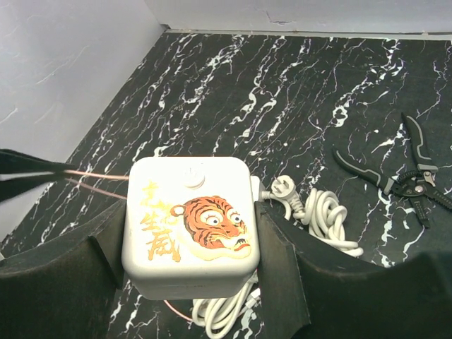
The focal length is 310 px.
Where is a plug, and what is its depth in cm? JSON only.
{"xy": [284, 186], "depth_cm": 43.1}
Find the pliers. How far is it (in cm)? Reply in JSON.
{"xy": [413, 186], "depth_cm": 39.1}
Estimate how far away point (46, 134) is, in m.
0.763
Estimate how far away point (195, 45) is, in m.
0.767
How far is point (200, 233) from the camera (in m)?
0.121
